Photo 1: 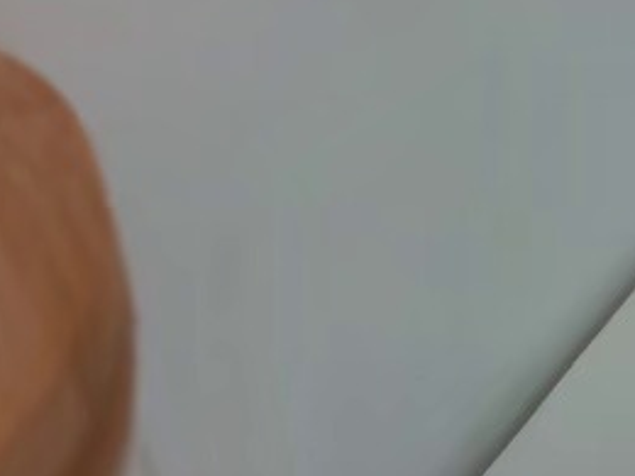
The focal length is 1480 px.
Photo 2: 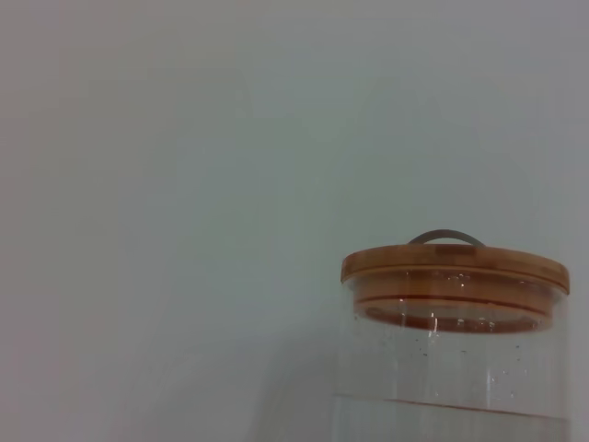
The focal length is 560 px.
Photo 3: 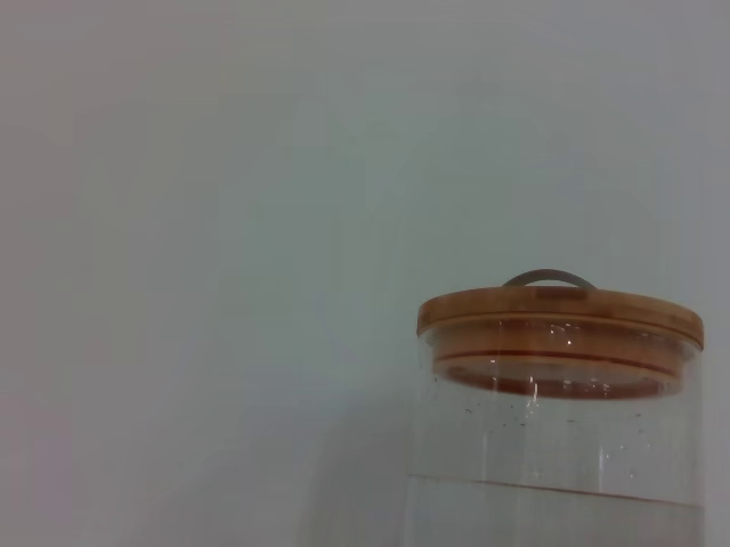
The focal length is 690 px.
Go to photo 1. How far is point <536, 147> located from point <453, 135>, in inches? 2.4 inches.
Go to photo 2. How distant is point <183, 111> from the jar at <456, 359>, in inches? 12.9 inches.
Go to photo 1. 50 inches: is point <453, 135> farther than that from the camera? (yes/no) No.
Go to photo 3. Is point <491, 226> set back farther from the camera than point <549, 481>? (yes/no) Yes.
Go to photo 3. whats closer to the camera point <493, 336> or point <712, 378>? Point <493, 336>.
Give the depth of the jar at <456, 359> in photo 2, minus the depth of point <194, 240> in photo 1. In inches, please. -2.6 inches.
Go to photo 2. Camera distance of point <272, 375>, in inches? 18.1 inches.
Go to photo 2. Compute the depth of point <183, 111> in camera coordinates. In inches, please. 20.5 inches.
